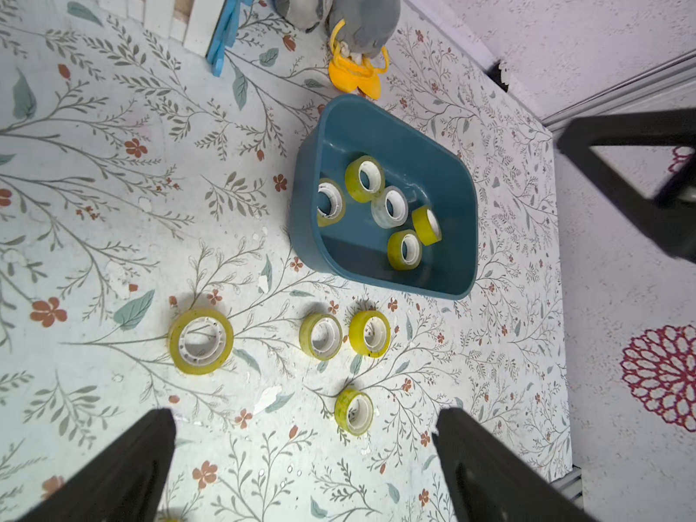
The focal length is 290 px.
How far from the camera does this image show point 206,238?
249 mm

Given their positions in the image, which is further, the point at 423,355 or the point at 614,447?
the point at 614,447

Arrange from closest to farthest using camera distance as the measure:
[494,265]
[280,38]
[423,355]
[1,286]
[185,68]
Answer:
[1,286] < [185,68] < [280,38] < [423,355] < [494,265]

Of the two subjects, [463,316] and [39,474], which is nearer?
[39,474]

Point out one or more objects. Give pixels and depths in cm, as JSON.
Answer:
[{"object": "teal storage box", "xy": [454, 252], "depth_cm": 41.2}]

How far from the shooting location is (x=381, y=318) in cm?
35.0

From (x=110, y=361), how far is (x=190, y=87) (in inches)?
8.96

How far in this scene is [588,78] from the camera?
69.4 centimetres

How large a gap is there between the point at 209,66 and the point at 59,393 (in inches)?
11.00

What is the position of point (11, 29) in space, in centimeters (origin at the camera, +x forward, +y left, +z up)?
(17.5, 23.5, 15.3)

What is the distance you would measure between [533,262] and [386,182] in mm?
442

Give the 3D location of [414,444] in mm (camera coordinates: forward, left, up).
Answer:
(390, -83, -221)

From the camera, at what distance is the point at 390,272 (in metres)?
0.387

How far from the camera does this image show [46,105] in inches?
7.26

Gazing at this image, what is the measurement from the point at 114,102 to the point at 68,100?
29mm

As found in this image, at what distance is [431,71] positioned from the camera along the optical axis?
0.497 m

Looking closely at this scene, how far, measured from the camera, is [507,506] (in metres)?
0.070

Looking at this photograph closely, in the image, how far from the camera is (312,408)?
30.1cm
